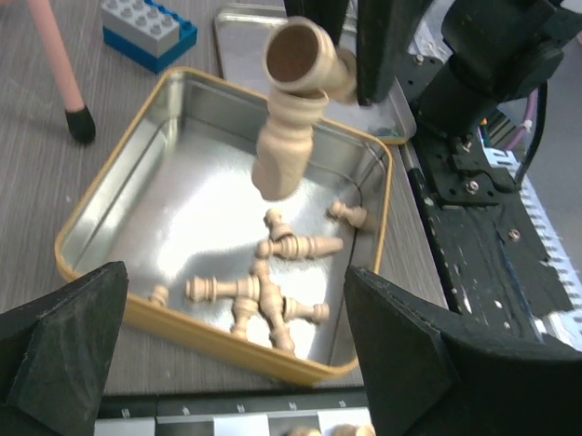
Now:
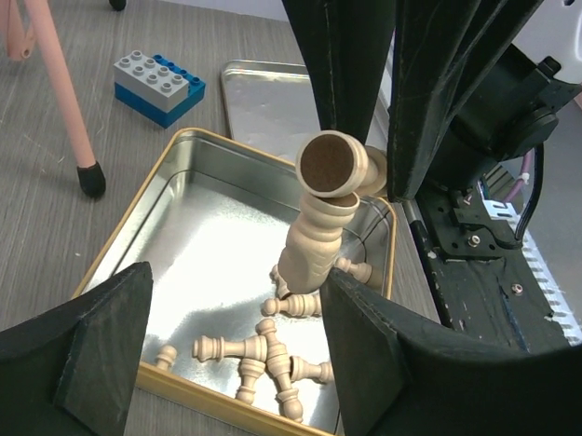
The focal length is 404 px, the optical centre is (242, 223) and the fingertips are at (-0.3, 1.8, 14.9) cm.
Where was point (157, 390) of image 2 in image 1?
[151, 328]
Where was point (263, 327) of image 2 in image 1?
[255, 268]
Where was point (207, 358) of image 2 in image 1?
[199, 298]
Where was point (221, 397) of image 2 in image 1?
[216, 332]
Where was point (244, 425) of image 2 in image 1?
[236, 361]
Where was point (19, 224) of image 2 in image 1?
[7, 169]
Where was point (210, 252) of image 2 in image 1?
[204, 197]
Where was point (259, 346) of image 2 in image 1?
[251, 286]
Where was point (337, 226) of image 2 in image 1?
[306, 125]
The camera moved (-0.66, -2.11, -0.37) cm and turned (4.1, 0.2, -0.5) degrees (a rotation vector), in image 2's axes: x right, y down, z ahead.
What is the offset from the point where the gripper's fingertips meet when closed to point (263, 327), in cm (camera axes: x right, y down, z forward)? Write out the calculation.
Match in image 1: (255, 268)
Lens distortion: small
Without the rotation = (255, 268) rotated by (-4.1, -0.2, 0.5) degrees = (253, 298)
Disparity in y = 298 - 327 = -29 px
Pixels from centre = 298 - 223 = 75 px
Depth = (focal length * move down - pixels from centre * move ahead) / disparity = (404 * (-2.11) - 75 * (-0.37)) / (-29) = (-852.44 - (-27.75)) / (-29) = -824.69 / (-29) = 28.4 cm
Right of the camera = (x - centre x) * depth / focal length = (263 - 242) * 28.4 / 404 = 1.5 cm
Down from the camera = (y - centre y) * depth / focal length = (327 - 223) * 28.4 / 404 = 7.3 cm
Offset = (right, down, depth) - fingertips = (1.5, 7.3, 28.4) - (-0.3, 1.8, 14.9) = (1.8, 5.5, 13.5) cm
Between the fingers? no
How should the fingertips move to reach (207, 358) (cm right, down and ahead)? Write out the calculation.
Match in image 1: (199, 298)
Lens distortion: small
Without the rotation = (199, 298) rotated by (-4.1, -0.2, 0.5) degrees = (196, 328)
Disparity in y = 328 - 358 = -30 px
Pixels from centre = 328 - 223 = 105 px
Depth = (focal length * move down - pixels from centre * move ahead) / disparity = (404 * (-2.11) - 105 * (-0.37)) / (-30) = (-852.44 - (-38.85)) / (-30) = -813.59 / (-30) = 27.1 cm
Right of the camera = (x - centre x) * depth / focal length = (207 - 242) * 27.1 / 404 = -2.3 cm
Down from the camera = (y - centre y) * depth / focal length = (358 - 223) * 27.1 / 404 = 9.1 cm
Offset = (right, down, depth) - fingertips = (-2.3, 9.1, 27.1) - (-0.3, 1.8, 14.9) = (-2.0, 7.3, 12.2) cm
Between the fingers? no
